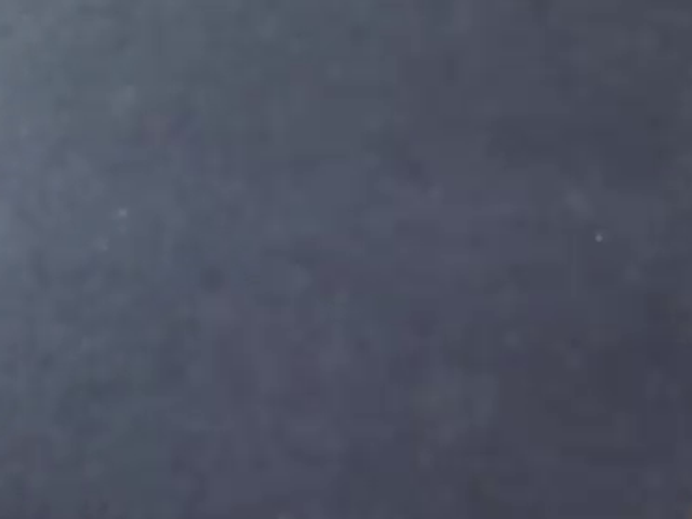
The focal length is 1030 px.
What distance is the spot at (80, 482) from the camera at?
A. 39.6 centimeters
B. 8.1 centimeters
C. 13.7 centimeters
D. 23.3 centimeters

A

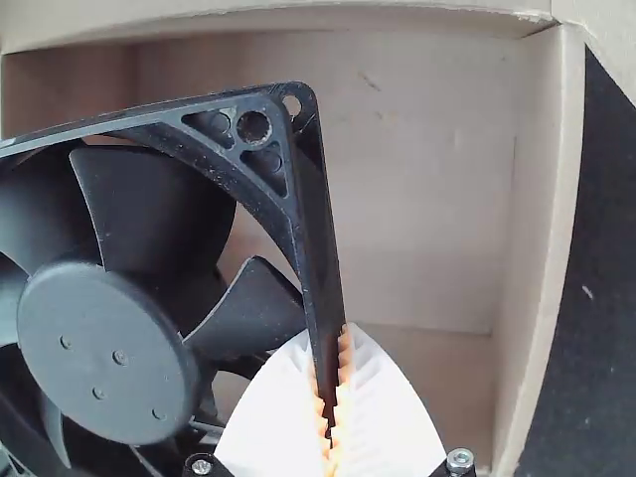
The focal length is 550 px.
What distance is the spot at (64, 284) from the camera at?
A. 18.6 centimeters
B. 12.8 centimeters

B

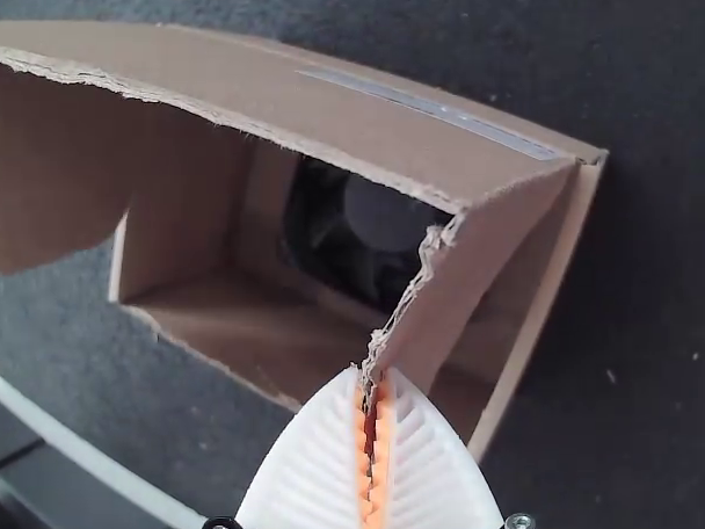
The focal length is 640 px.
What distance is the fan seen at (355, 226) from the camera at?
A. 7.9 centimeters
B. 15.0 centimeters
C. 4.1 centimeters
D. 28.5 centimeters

D

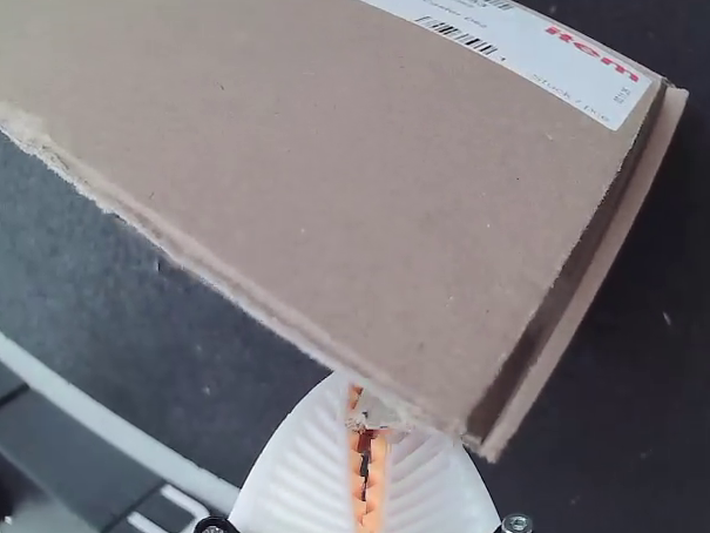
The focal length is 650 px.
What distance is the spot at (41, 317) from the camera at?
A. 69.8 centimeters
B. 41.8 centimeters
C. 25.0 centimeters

B

